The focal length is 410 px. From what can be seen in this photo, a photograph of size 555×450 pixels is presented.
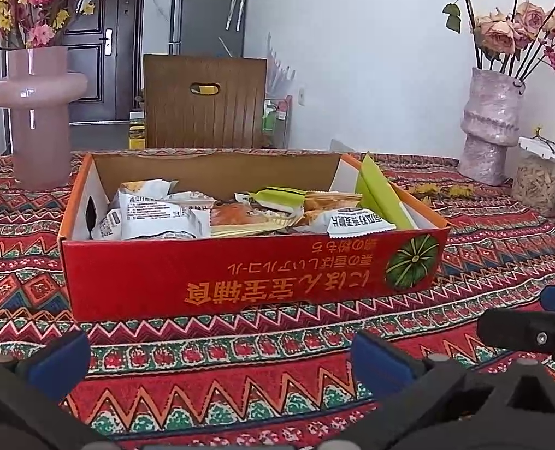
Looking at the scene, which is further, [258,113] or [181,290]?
[258,113]

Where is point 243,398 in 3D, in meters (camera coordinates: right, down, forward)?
(-0.019, 0.107, 0.237)

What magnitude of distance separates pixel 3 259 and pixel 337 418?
33.1 centimetres

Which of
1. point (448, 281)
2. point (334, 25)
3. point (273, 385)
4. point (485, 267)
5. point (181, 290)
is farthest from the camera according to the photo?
point (334, 25)

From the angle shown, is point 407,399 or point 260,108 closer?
point 407,399

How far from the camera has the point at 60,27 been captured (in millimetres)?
462

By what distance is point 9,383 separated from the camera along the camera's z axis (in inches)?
2.71

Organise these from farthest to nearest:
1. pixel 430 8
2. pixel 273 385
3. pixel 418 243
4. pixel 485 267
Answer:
pixel 430 8 → pixel 485 267 → pixel 418 243 → pixel 273 385

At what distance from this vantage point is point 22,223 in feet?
1.322

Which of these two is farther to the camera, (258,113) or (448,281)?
(258,113)

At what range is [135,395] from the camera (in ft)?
0.734

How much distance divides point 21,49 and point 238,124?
910 mm

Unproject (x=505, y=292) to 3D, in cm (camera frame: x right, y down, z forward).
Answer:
(25.2, 7.1, 39.3)

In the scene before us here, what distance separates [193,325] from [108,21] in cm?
482.1

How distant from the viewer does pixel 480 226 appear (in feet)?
1.830

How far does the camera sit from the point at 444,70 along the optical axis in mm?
1079

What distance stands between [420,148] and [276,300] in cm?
106.4

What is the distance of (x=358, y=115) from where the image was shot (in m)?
1.570

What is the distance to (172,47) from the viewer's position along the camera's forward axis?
9.444ft

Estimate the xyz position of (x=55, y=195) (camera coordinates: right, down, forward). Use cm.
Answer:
(-29.3, -4.2, 48.4)

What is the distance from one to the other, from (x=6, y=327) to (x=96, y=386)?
0.097 m

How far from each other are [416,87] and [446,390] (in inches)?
51.33

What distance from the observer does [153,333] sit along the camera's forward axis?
0.280 meters
